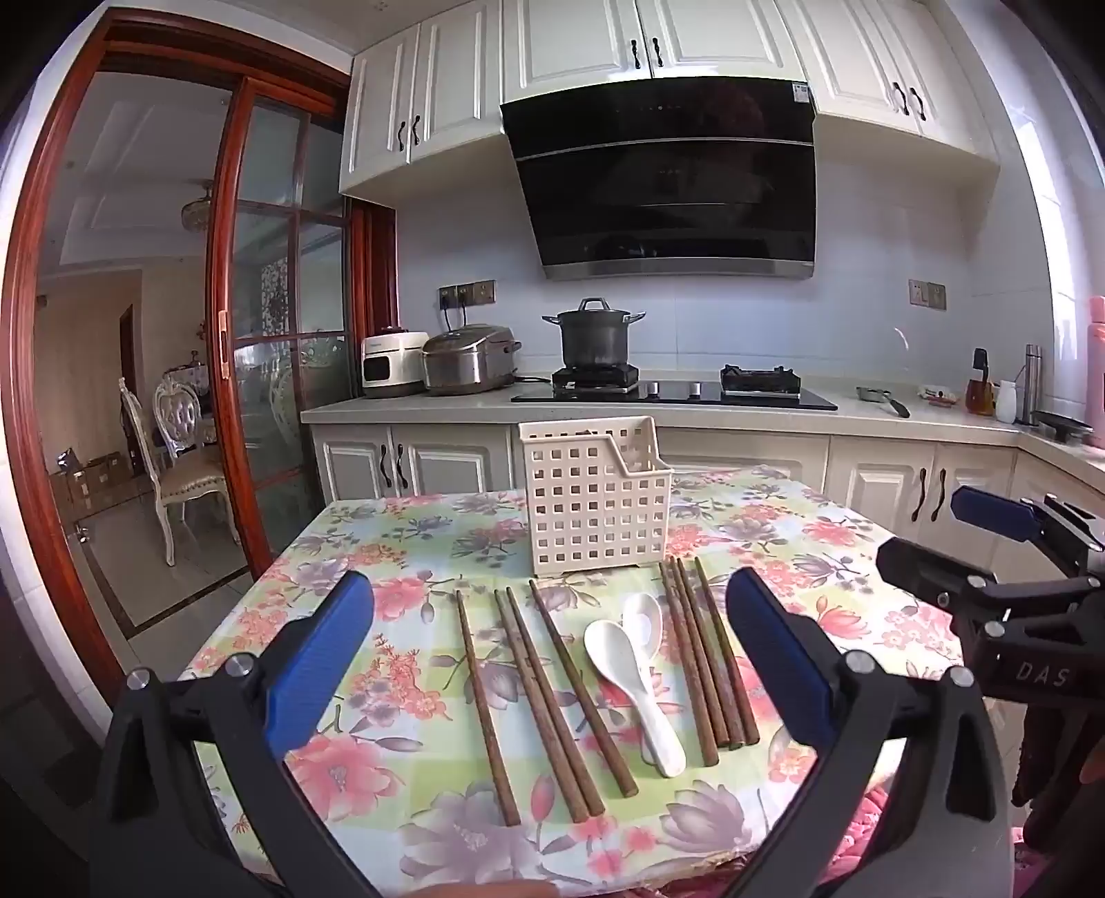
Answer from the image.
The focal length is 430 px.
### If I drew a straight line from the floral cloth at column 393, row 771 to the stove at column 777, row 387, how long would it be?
110.4 cm

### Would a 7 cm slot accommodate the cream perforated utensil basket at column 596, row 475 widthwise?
No

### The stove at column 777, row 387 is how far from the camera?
98.2 cm

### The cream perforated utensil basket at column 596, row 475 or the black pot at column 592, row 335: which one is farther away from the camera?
The black pot

